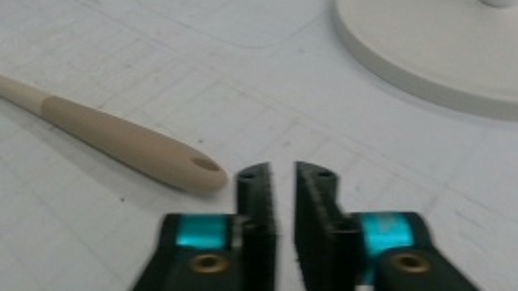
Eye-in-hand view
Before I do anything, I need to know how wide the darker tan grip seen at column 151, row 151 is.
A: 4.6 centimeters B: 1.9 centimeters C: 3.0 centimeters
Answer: B
